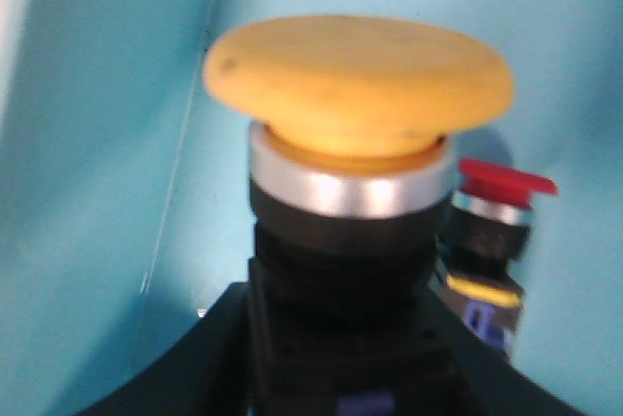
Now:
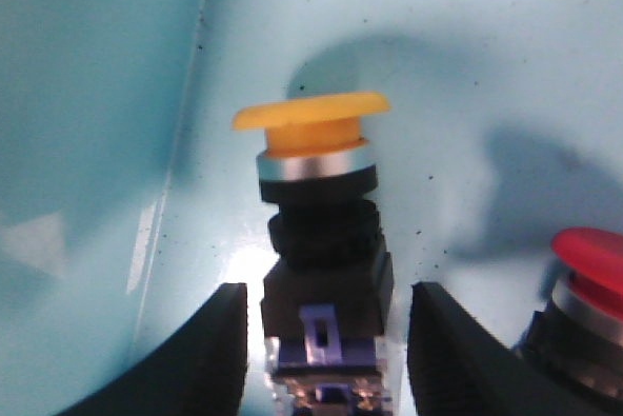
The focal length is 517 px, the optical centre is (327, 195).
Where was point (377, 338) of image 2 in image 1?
moved
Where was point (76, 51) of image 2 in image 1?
[134, 43]
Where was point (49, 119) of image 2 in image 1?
[116, 87]
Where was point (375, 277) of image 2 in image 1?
moved
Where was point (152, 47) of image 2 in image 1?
[175, 51]
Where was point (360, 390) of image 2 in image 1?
moved
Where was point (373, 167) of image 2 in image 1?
moved
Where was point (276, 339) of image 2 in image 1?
moved
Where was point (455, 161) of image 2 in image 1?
hidden
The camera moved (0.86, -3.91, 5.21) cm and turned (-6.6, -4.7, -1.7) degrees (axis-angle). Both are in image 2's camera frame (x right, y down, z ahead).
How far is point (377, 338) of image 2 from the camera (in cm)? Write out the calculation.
Same point in image 1: it moved, so can't triangulate
Estimated depth ≈ 11.9 cm
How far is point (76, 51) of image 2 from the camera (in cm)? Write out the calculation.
Same point in image 1: (134, 43)
Lens distortion: small
Without the rotation = (134, 43) rotated by (6.6, 4.7, 1.7) degrees = (180, -24)
Shift in x = 180 - 76 = 104 px
Pixels from centre = 180 - 327 = -147 px
Depth = (focal length * move right - pixels from centre * move ahead) / shift = (517 * 0.86 - (-147) * 5.21) / 104 = (444.62 - (-765.87)) / 104 = 1210.49 / 104 = 11.6 cm
